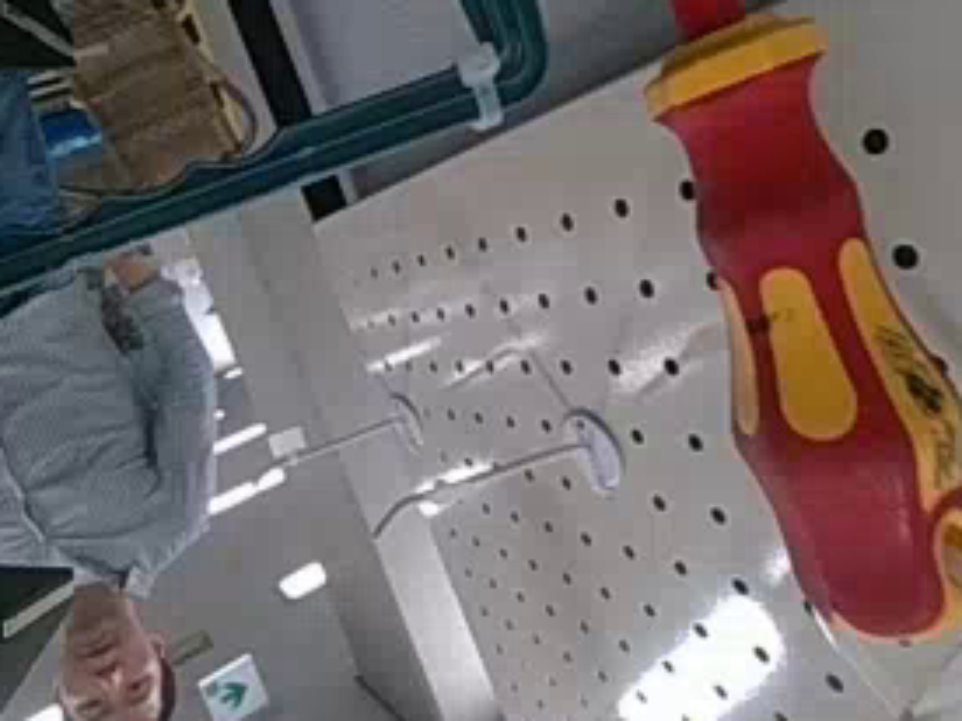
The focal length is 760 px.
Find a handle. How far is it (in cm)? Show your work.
Pixel: (848, 407)
Endpoints: (702, 49), (932, 635)
Size in pixels = √((932 - 702)² + (635 - 49)²) = 630 px
True size ≈ 9.4 cm
Depth = focal length × true size / size in pixels = 760 × 9.4 / 630 = 11.3 cm
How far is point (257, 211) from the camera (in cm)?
239.0
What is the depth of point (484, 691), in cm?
252.9
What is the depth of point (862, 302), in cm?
11.1
